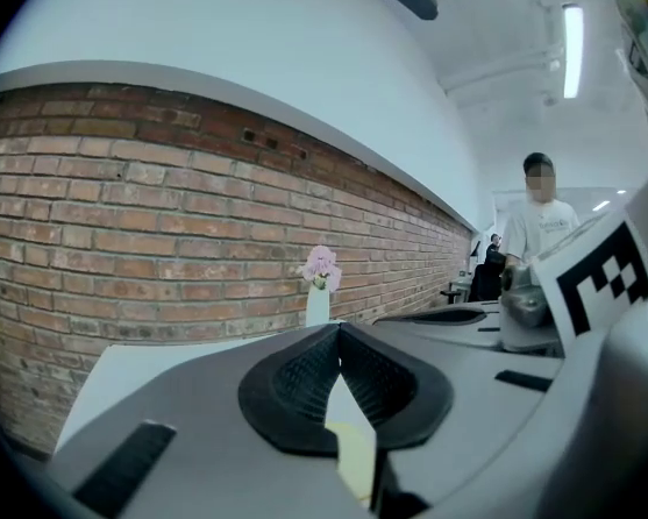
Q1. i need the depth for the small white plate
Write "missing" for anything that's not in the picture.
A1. missing

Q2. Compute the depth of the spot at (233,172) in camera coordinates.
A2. 43.7 cm

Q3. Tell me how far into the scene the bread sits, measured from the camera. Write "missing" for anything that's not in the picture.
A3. missing

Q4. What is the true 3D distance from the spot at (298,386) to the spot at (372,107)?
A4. 82.8 cm

